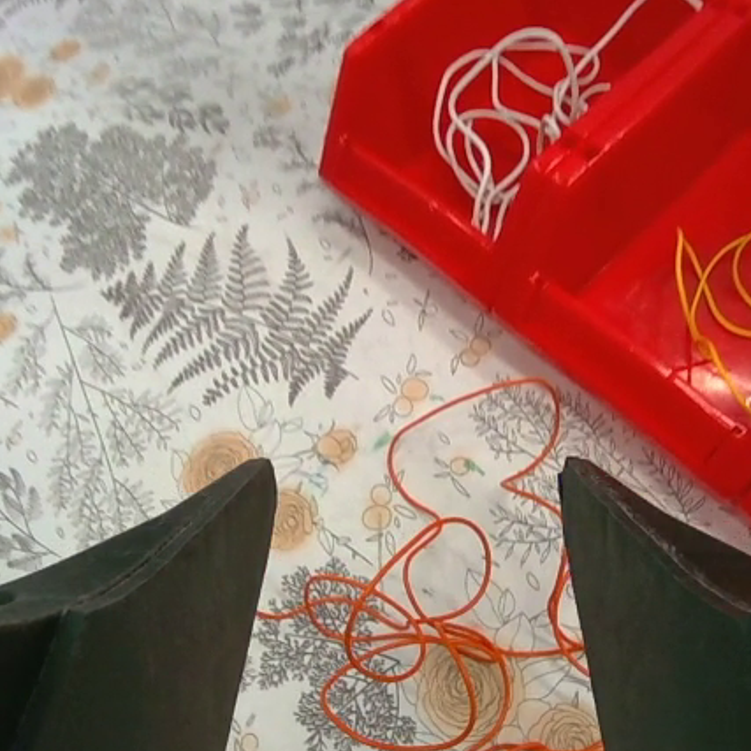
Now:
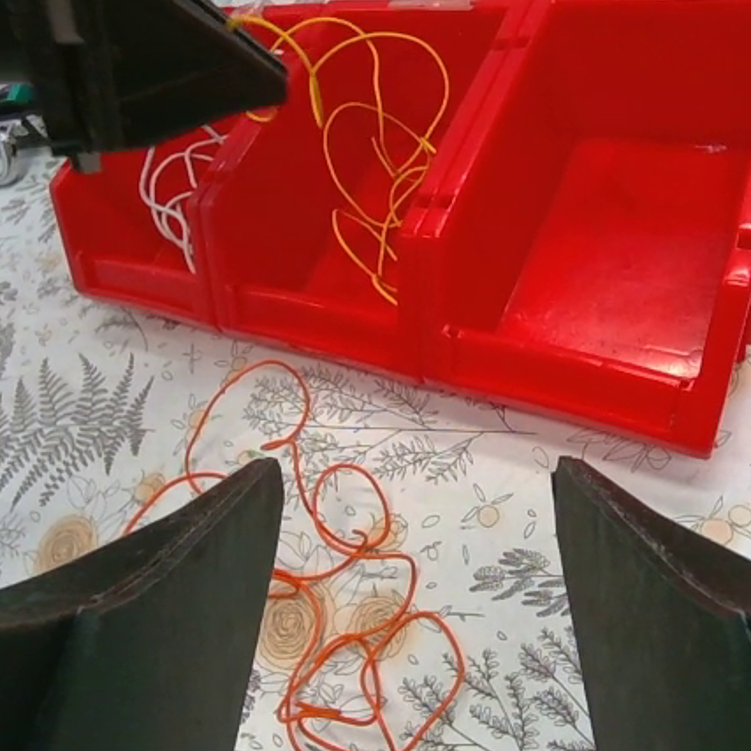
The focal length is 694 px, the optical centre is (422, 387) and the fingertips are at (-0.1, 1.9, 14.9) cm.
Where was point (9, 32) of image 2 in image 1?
out of view
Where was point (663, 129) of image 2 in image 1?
out of view
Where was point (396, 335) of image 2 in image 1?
[727, 440]
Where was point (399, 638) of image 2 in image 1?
out of view
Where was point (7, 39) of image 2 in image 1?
out of view
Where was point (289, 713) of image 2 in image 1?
out of view
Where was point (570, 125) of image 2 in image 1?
out of view
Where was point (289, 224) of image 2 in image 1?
[613, 219]
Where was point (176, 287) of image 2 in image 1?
[438, 224]
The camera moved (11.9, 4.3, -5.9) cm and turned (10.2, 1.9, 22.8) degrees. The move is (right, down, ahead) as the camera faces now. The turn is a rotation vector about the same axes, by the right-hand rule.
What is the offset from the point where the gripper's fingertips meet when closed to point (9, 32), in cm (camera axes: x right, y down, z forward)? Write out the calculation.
In image 1: out of view, so can't triangulate
Depth by eye: about 21.5 cm
Right of the camera: about -13.0 cm
Down from the camera: about -11.2 cm
From the fingertips = (right, down, depth) - fingertips = (-13.0, -11.2, 21.5) - (-0.1, 1.9, 14.9) = (-12.9, -13.1, 6.6) cm
Is that point where the fingertips would close? no
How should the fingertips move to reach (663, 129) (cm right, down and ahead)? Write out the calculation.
In image 1: out of view, so can't triangulate
Depth by eye: about 33.7 cm
Right of the camera: about 11.8 cm
Down from the camera: about -12.7 cm
From the fingertips = (right, down, depth) - fingertips = (11.8, -12.7, 33.7) - (-0.1, 1.9, 14.9) = (11.9, -14.6, 18.8) cm
Is that point where the fingertips would close? no
